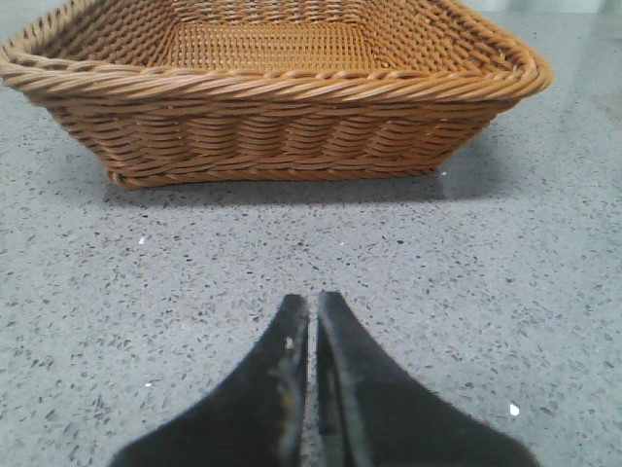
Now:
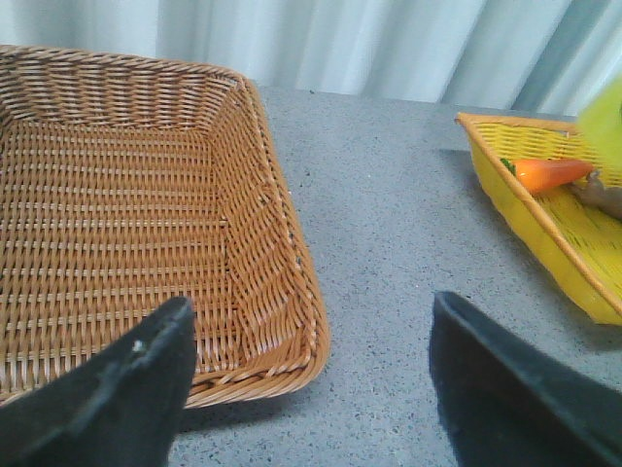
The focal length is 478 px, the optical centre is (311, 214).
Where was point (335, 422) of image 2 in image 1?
[559, 208]
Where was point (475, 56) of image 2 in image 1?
out of view
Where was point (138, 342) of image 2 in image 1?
on the gripper
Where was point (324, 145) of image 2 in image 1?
hidden
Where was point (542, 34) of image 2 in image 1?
out of view
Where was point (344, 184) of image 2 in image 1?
hidden
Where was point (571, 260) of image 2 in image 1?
out of view
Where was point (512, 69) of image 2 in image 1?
out of view
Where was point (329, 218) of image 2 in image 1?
hidden
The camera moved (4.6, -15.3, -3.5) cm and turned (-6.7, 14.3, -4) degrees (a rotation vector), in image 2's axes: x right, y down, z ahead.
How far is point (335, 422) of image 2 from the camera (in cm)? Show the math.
In image 1: (559, 208)
Lens distortion: small
Corrected for the turn = (559, 208) rotated by (6.7, -14.3, 4) degrees = (425, 167)
Disparity in y = 167 - 422 = -255 px
Pixels from centre = 167 - 214 = -47 px
Depth = (focal length * move down - pixels from centre * move ahead) / disparity = (478 * (-15.3) - (-47) * (-3.5)) / (-255) = (-7313.4 - 164.5) / (-255) = -7477.9 / (-255) = 29.3 cm
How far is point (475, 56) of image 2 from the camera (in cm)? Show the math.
In image 1: out of view, so can't triangulate
Depth by eye ≈ 69.8 cm
